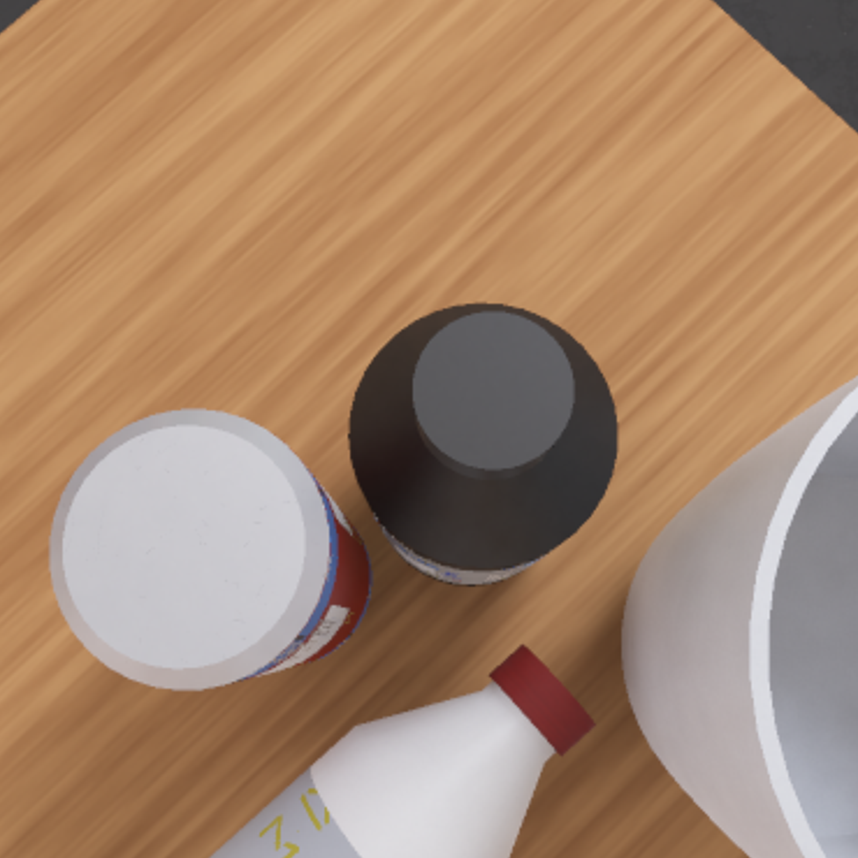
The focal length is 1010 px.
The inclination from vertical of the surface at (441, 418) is 90°.
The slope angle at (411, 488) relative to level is 57°.
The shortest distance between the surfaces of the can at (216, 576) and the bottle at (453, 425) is 7 millimeters.
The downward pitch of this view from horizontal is 79°.
